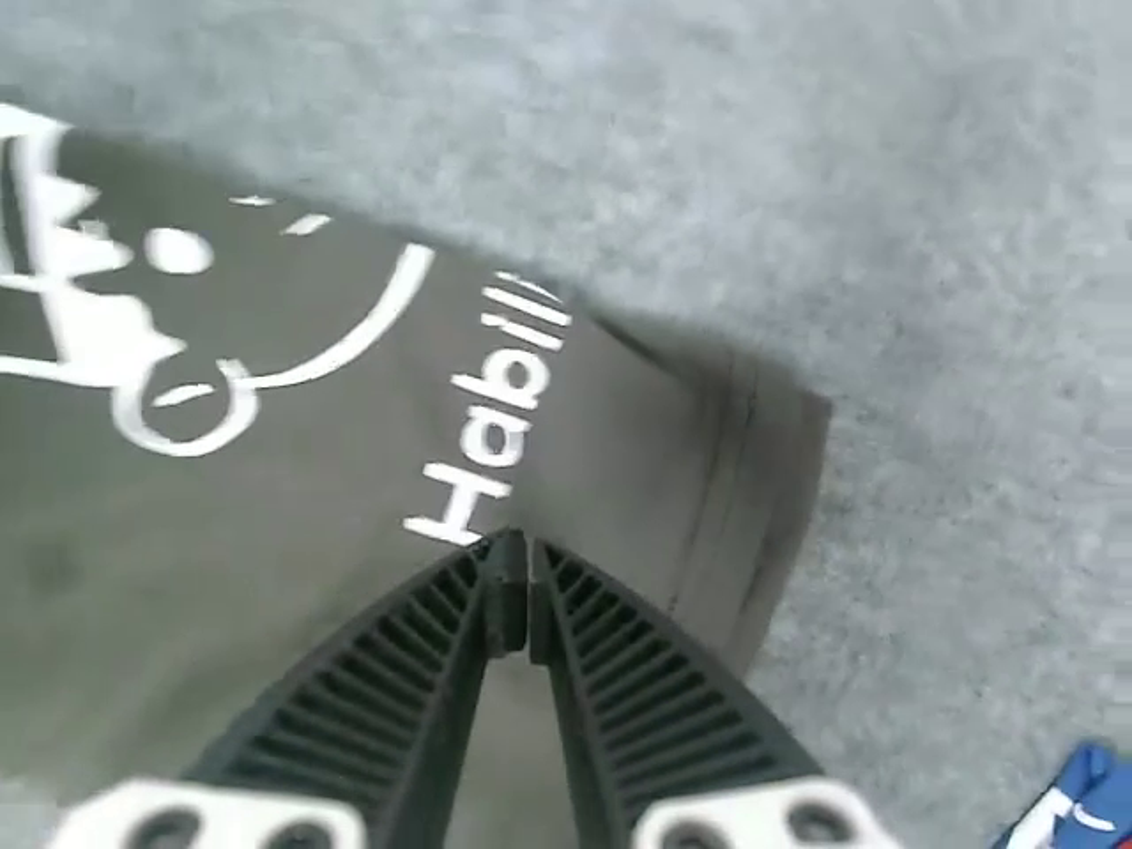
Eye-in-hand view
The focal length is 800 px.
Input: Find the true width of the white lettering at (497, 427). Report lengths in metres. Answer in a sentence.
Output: The breadth of the white lettering at (497, 427) is about 0.016m.
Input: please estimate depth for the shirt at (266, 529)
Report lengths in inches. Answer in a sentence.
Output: The distance between the lens and the shirt at (266, 529) is 7.2in.
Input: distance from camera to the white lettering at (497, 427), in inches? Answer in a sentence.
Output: From the lens, the white lettering at (497, 427) is about 7.8in away.
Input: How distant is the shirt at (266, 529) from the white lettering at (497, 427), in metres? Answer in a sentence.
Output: Going straight from the white lettering at (497, 427) to the shirt at (266, 529) covers 0.058m.
